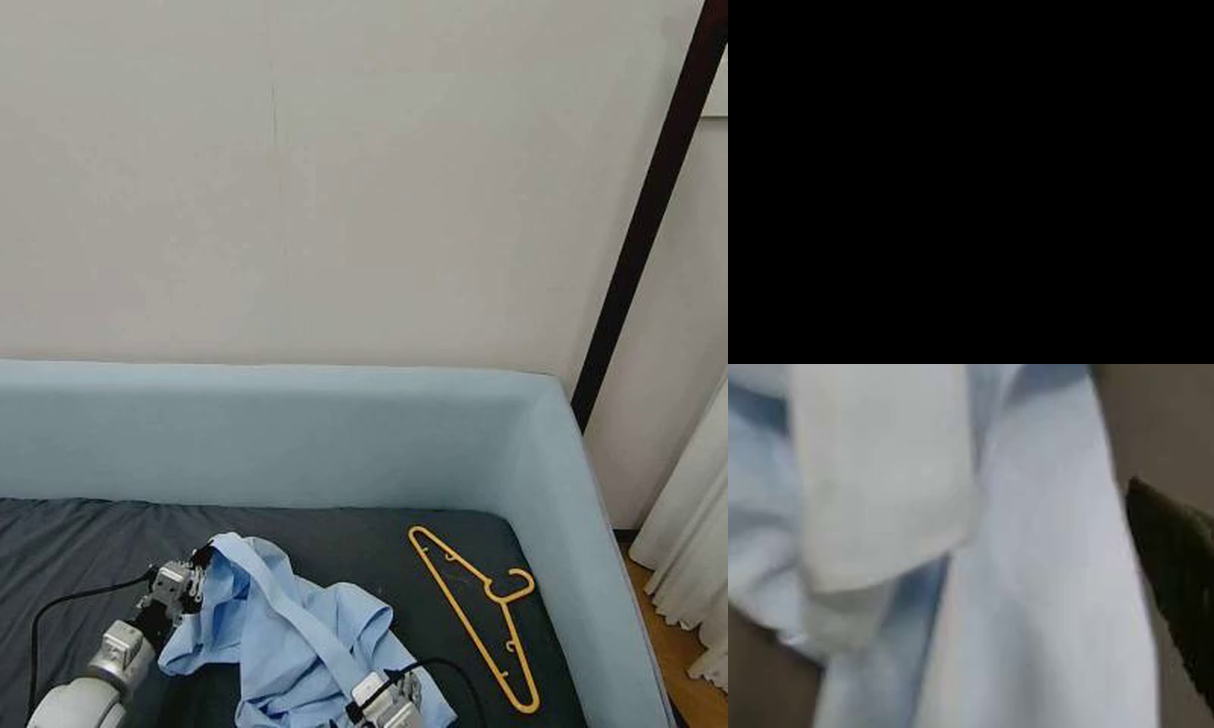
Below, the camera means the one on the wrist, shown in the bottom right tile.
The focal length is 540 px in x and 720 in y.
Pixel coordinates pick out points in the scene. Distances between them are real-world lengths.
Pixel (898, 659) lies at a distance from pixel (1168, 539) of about eleven centimetres.
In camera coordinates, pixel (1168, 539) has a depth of eleven centimetres.
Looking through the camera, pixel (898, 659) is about twenty centimetres away.
